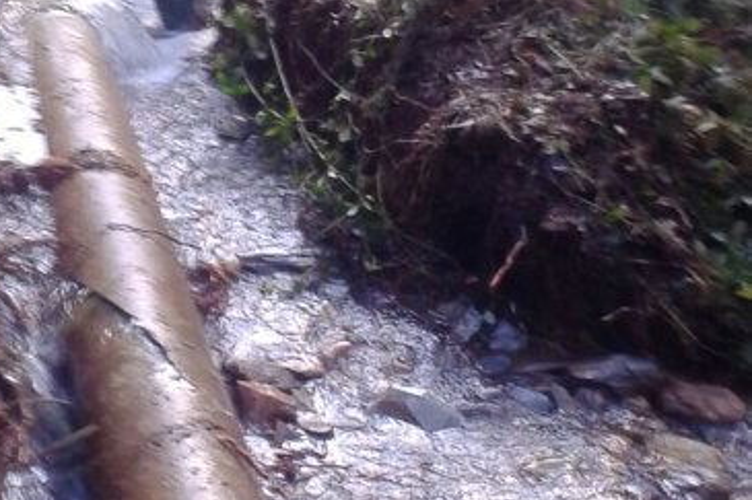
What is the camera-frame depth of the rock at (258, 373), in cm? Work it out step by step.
Opposite edges: (221, 366), (294, 379)
True size across the view ~ 24.6 cm
Apparent size = sqrt((294 - 221)**2 + (379 - 366)**2) = 74 px
Focal length ~ 1760 px
Distance from the camera = focal length * true size / apparent size = 1760 * 24.6 / 74 = 585.1 cm
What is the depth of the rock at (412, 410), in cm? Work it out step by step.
Opposite edges: (378, 394), (462, 424)
True size across the view ~ 29.2 cm
Apparent size = sqrt((462 - 378)**2 + (424 - 394)**2) = 89 px
Distance from the camera = focal length * true size / apparent size = 1760 * 29.2 / 89 = 577.4 cm
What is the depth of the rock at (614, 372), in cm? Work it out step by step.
Opposite edges: (566, 374), (662, 374)
True size across the view ~ 32.5 cm
Apparent size = 662 - 566 = 96 px
Distance from the camera = focal length * true size / apparent size = 1760 * 32.5 / 96 = 595.8 cm
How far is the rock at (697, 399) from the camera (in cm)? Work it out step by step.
Opposite edges: (657, 394), (747, 411)
True size across the view ~ 30.4 cm
Apparent size = sqrt((747 - 657)**2 + (411 - 394)**2) = 92 px
Distance from the camera = focal length * true size / apparent size = 1760 * 30.4 / 92 = 581.6 cm
